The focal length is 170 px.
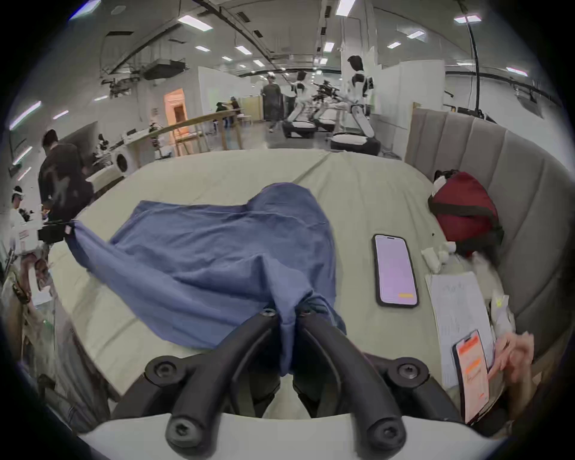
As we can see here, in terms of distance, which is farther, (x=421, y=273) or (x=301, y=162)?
(x=301, y=162)

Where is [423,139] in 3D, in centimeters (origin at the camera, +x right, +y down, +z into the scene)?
(65.5, -43.8, 56.3)

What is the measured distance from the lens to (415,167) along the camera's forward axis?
67.7cm

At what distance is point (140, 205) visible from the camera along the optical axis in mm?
448

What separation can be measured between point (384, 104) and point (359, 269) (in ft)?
12.001

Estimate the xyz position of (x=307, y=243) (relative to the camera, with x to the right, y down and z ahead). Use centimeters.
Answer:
(3.7, 2.3, 31.2)

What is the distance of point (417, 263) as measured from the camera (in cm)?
27.2

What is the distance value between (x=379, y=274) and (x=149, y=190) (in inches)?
35.97

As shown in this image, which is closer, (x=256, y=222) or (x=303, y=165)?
(x=256, y=222)

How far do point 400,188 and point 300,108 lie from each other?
11.247 feet

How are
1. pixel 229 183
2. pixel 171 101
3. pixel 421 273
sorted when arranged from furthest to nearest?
pixel 171 101 > pixel 229 183 > pixel 421 273

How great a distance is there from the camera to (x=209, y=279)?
235mm

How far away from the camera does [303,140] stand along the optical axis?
127.76 inches

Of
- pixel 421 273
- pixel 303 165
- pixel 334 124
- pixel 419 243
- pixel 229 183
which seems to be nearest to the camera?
pixel 421 273

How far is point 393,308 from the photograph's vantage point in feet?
0.706

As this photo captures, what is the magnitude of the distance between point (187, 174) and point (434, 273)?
3.120ft

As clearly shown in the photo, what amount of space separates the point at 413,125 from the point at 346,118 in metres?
3.536

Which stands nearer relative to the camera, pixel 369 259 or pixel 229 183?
pixel 369 259

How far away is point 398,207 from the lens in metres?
0.417

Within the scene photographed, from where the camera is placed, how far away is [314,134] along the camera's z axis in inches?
130.19

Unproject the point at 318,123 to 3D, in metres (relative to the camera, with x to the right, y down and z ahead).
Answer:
(0.797, -2.760, 3.782)

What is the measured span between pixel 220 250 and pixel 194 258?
0.173 feet

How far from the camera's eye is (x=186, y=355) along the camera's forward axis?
0.546 feet
